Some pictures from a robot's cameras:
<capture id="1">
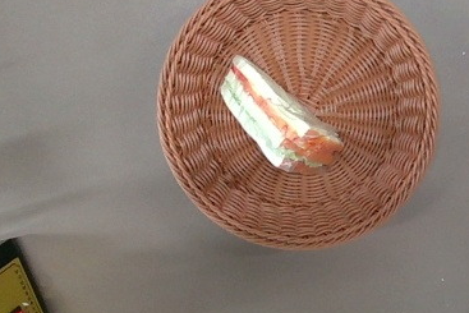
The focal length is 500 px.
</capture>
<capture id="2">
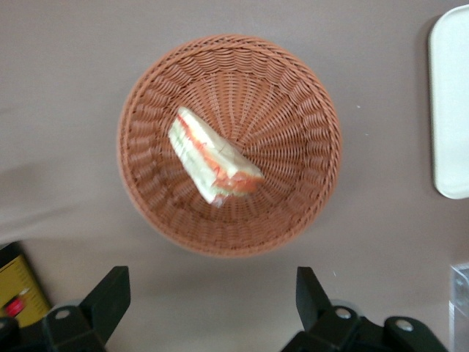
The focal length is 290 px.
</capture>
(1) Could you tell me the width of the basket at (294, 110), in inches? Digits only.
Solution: 11.3
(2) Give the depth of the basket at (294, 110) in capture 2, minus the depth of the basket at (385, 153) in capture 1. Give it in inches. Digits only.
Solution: -6.4
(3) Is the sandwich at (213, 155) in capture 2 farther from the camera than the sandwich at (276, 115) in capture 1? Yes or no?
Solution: no
